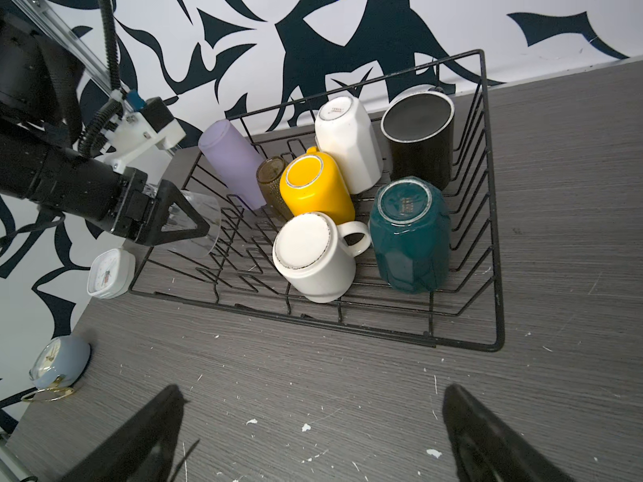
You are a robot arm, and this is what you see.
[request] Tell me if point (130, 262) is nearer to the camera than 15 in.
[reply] No.
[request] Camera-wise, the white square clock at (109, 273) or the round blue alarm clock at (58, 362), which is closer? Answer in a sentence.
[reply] Looking at the white square clock at (109, 273) and the round blue alarm clock at (58, 362), what sits nearer the lens is the round blue alarm clock.
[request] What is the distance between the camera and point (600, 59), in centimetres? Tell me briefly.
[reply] The range from the camera to point (600, 59) is 42.6 cm.
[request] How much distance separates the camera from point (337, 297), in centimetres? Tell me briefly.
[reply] From the lens, point (337, 297) is about 34.4 cm away.
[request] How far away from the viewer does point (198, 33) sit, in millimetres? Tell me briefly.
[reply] Point (198, 33) appears at a camera distance of 539 mm.
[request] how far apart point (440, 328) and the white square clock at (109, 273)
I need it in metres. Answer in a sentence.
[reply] The segment joining point (440, 328) and the white square clock at (109, 273) has a length of 0.637 m.
